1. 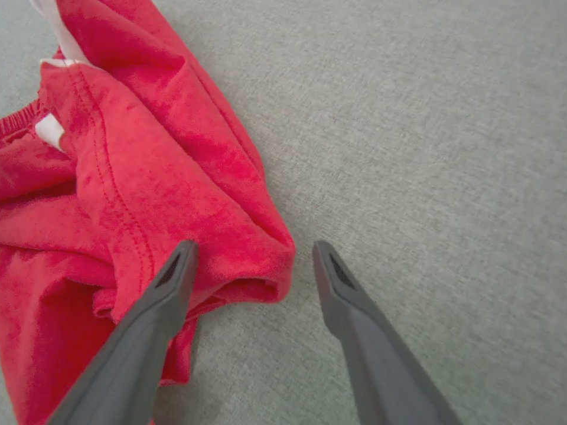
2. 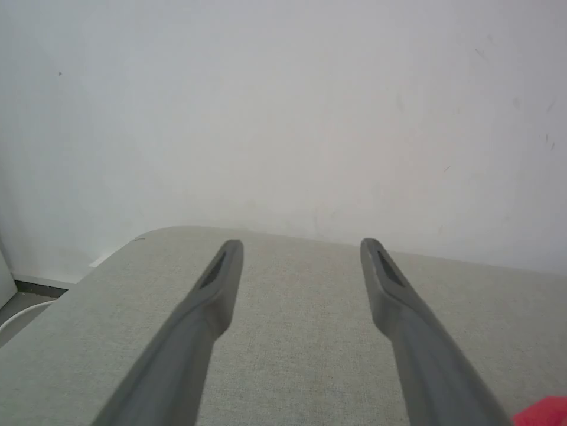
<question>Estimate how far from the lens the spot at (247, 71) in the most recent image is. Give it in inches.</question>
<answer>About 20.3 in.</answer>
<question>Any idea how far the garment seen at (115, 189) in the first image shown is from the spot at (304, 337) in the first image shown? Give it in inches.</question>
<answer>The distance is about 4.0 in.</answer>
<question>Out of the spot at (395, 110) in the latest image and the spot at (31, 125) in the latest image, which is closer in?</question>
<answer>Looks like the spot at (395, 110) in the latest image.</answer>
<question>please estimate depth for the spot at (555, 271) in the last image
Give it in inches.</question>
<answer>Maybe 22.8 in.</answer>
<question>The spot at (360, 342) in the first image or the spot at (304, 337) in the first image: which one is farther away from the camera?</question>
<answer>The spot at (304, 337) in the first image is deeper.</answer>
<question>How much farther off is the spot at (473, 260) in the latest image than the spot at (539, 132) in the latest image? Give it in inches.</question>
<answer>Roughly 5.4 in farther from the camera.</answer>
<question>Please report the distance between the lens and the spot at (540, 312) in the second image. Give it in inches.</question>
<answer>It's 12.3 in away.</answer>
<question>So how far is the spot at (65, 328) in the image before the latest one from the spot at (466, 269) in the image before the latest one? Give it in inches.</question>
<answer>Best guess: 6.7 in.</answer>
